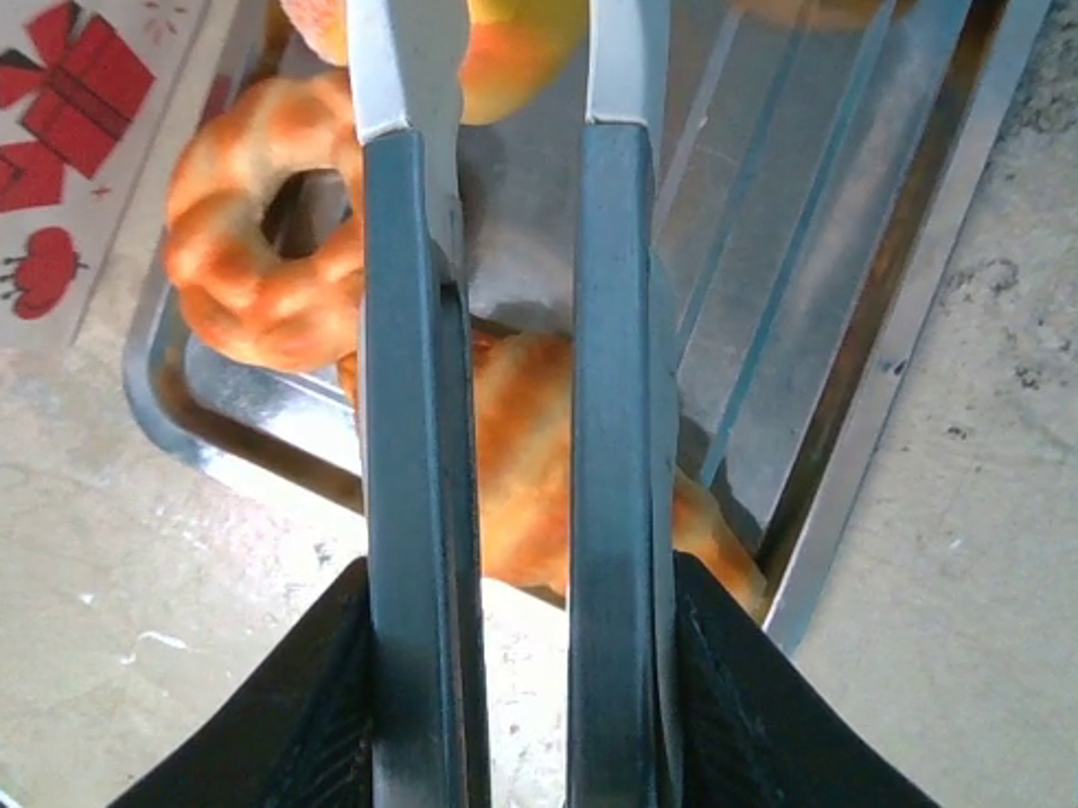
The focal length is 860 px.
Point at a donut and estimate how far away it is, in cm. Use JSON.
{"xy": [274, 312], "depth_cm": 27.9}
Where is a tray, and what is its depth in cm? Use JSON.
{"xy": [833, 119], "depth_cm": 27.1}
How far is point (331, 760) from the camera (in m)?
0.07
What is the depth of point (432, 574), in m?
0.08
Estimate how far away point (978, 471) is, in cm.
25.8
